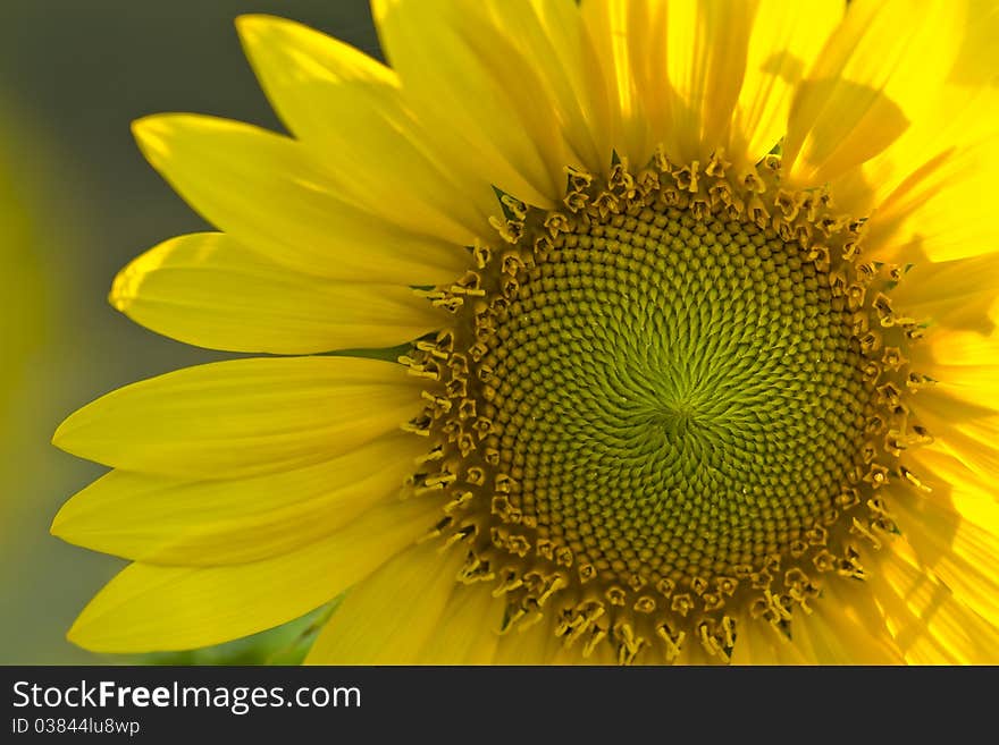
<question>wondering how long the yellow petal located at (235, 507) is
Reply in plain English.</question>
<answer>I'd put the yellow petal located at (235, 507) at 7.0 cm.</answer>
<question>What does the overlapping petal located at (242, 589) measure lengthwise? Reply in plain English.</question>
<answer>7.3 cm or so.</answer>
<question>please estimate depth for the yellow petal located at (235, 507)
Reply in plain English.</question>
<answer>About 36.5 cm from the camera.</answer>
